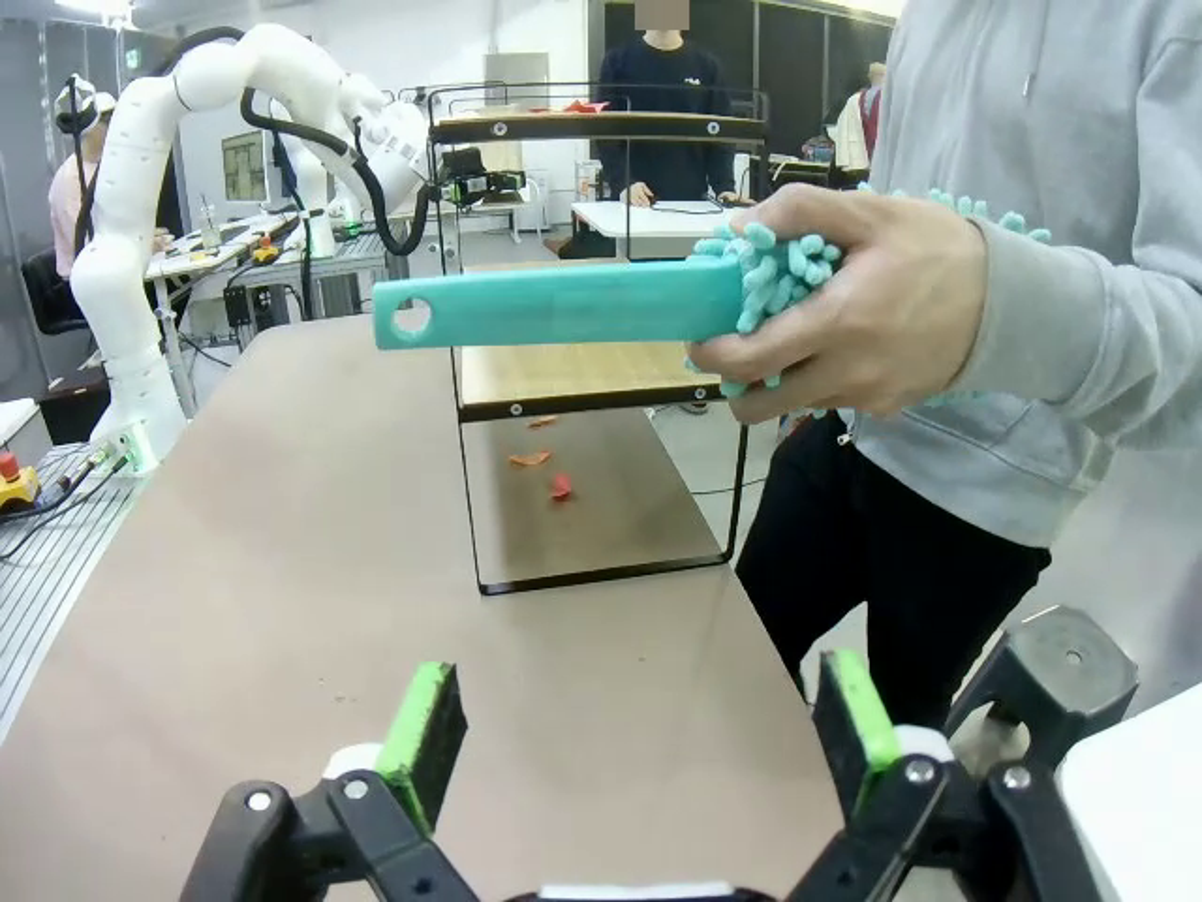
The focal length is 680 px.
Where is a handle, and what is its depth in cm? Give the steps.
Position in the image: (673, 299)
Edges: (555, 267), (560, 342)
Apparent size = sqrt((560 - 555)^2 + (342 - 267)^2) = 75 px
Actual size: about 3.0 cm
Distance = focal length * actual size / apparent size = 680 * 3.0 / 75 = 27.2 cm
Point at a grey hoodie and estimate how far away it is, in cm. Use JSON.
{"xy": [1054, 111], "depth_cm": 35.5}
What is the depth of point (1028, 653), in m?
0.996
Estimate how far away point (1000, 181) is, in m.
0.417
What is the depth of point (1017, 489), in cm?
51.5
